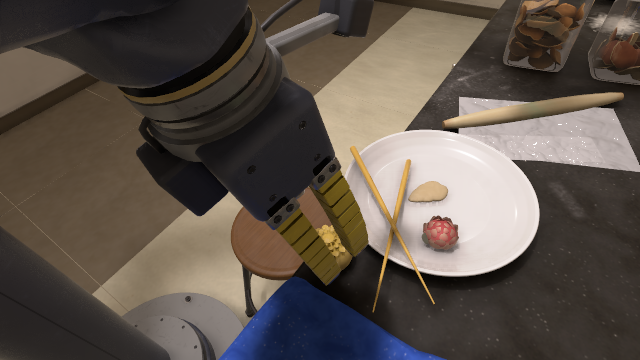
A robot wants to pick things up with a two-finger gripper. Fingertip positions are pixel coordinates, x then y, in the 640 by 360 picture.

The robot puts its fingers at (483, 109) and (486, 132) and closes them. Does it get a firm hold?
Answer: No

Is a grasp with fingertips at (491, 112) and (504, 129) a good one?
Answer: No

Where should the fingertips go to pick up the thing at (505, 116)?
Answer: [[504, 104], [523, 133]]

